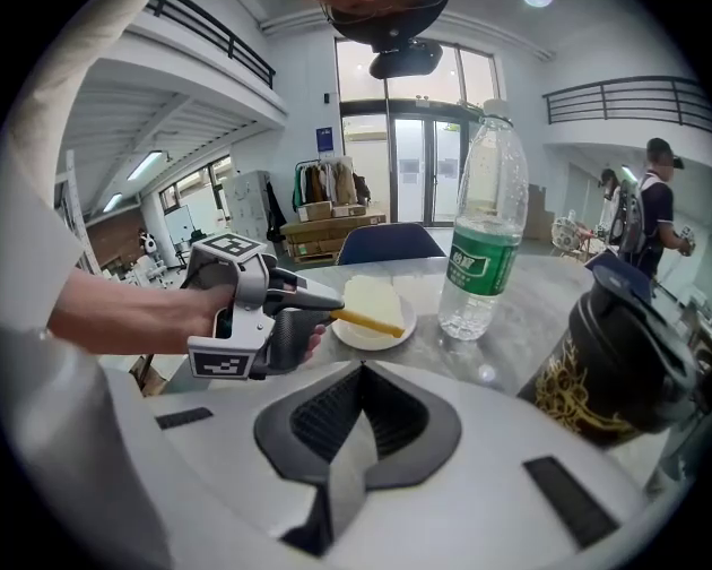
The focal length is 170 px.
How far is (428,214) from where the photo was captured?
3049mm

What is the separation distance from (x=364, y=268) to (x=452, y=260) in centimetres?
30.2

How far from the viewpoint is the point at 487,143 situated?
12.5 centimetres

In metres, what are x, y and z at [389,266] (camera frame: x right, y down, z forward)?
(0.097, -0.054, 0.485)

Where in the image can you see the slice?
(368, 299)

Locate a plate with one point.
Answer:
(405,329)

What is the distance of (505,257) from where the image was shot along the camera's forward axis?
0.538ft

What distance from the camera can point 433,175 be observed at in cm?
270.1

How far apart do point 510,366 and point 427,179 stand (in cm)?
351.6

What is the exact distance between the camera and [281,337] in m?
0.130

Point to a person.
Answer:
(651, 197)

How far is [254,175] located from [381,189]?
2.212 metres

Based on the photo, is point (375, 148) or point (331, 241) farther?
point (375, 148)

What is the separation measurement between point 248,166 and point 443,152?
361.1 cm

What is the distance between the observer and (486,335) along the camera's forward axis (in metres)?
0.235

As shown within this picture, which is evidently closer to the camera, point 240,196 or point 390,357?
point 390,357

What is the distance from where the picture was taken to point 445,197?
2894 millimetres

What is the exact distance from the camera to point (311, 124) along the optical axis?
2.016m

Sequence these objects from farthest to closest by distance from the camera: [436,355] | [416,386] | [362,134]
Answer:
[362,134] > [436,355] > [416,386]

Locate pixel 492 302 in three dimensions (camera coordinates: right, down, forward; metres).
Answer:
(0.190, 0.026, 0.199)
